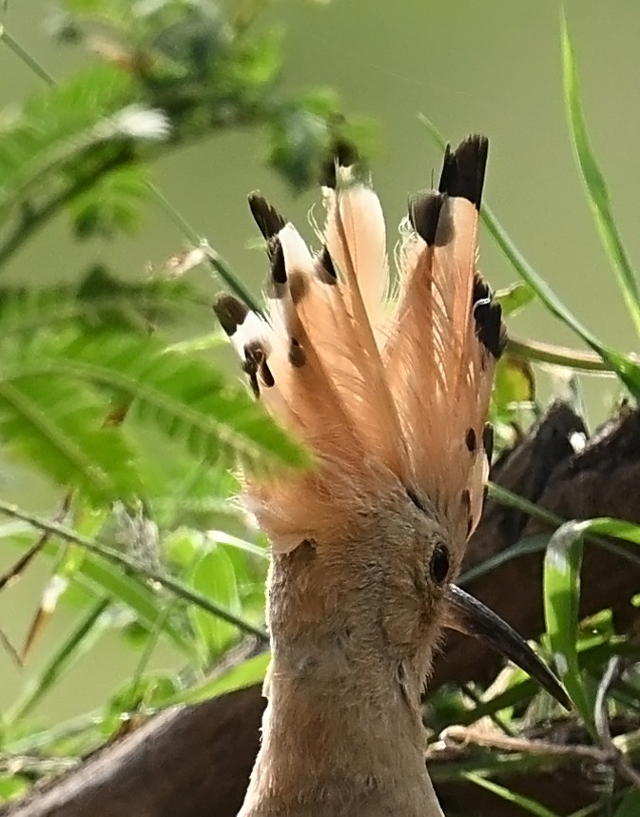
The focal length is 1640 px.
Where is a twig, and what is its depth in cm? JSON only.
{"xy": [516, 745], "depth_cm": 29.4}
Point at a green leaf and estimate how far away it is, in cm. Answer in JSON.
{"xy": [174, 398], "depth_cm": 21.7}
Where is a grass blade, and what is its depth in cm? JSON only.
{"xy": [566, 612], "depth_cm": 27.5}
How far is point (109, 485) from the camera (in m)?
0.218
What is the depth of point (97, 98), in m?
0.245
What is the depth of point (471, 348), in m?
0.273
